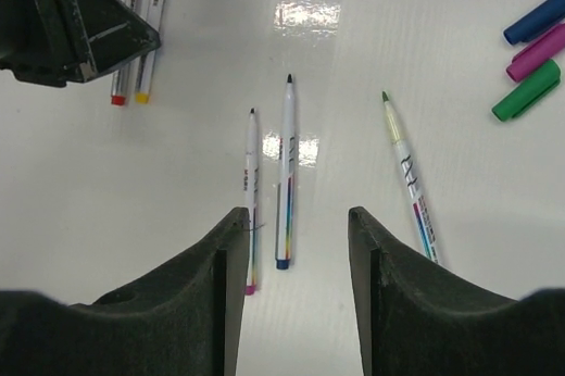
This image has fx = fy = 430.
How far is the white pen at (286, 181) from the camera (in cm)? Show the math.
Physical size ~ 13.3 cm
Endpoints: (283, 269), (291, 77)
Size in pixels = sqrt((291 - 283)**2 + (269 - 77)**2) = 192 px
Depth = focal length * physical size / size in pixels = 430 * 13.3 / 192 = 29.8 cm
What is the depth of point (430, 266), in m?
0.092
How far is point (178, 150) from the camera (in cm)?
32.8
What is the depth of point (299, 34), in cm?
29.8
